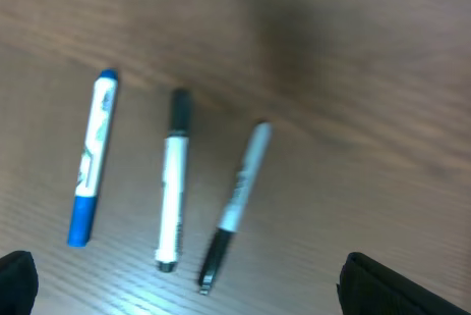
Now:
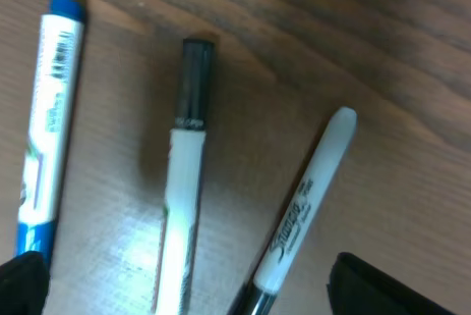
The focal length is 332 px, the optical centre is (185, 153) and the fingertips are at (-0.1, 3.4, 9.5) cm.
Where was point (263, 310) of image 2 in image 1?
[226, 243]
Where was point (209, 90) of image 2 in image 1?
[187, 115]
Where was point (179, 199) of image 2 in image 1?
[173, 176]
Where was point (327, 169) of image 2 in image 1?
[254, 155]
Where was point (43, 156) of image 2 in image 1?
[93, 155]
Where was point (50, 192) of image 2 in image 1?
[95, 177]
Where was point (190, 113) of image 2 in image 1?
[178, 127]
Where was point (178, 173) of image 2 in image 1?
[172, 161]
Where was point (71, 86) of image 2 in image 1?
[110, 117]
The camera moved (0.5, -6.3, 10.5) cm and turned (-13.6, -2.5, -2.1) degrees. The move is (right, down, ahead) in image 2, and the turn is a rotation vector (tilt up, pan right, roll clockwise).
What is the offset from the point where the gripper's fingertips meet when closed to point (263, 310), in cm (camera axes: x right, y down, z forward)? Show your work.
In image 1: (226, 243)
Lens distortion: small
Corrected for the turn = (226, 243) rotated by (13.6, 2.5, 2.1) degrees = (237, 164)
Parallax in y = 164 - 310 = -146 px
Pixels from centre = 164 - 153 = 11 px
Depth = (focal length * move down - pixels from centre * move ahead) / parallax = (332 * (-6.3) - 11 * 10.5) / (-146) = (-2091.6 - 115.5) / (-146) = -2207.1 / (-146) = 15.1 cm
Right of the camera = (x - centre x) * depth / focal length = (263 - 185) * 15.1 / 332 = 3.5 cm
Down from the camera = (y - centre y) * depth / focal length = (310 - 153) * 15.1 / 332 = 7.1 cm
From the fingertips = (right, down, depth) - fingertips = (3.5, 7.1, 15.1) - (-0.1, 3.4, 9.5) = (3.6, 3.7, 5.6) cm
Between the fingers? no
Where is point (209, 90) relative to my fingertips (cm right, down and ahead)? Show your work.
In image 1: (187, 115)
Lens distortion: small
Corrected for the turn = (187, 115) rotated by (13.6, 2.5, 2.1) degrees = (205, 32)
Parallax in y = 32 - 90 = -58 px
Pixels from centre = 32 - 153 = -121 px
Depth = (focal length * move down - pixels from centre * move ahead) / parallax = (332 * (-6.3) - (-121) * 10.5) / (-58) = (-2091.6 - (-1270.5)) / (-58) = -821.1 / (-58) = 14.2 cm
Right of the camera = (x - centre x) * depth / focal length = (209 - 185) * 14.2 / 332 = 1.0 cm
Down from the camera = (y - centre y) * depth / focal length = (90 - 153) * 14.2 / 332 = -2.7 cm
From the fingertips = (right, down, depth) - fingertips = (1.0, -2.7, 14.2) - (-0.1, 3.4, 9.5) = (1.1, -6.1, 4.7) cm
Between the fingers? no
